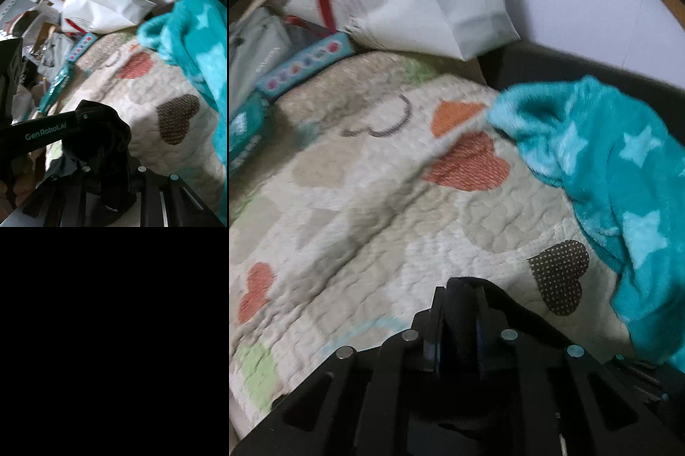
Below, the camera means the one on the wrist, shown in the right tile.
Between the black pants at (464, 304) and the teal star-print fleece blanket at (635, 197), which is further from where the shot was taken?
teal star-print fleece blanket

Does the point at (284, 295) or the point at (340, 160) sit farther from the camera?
point at (340, 160)

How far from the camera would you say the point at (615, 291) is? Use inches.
7.3

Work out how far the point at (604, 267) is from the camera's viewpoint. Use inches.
7.9

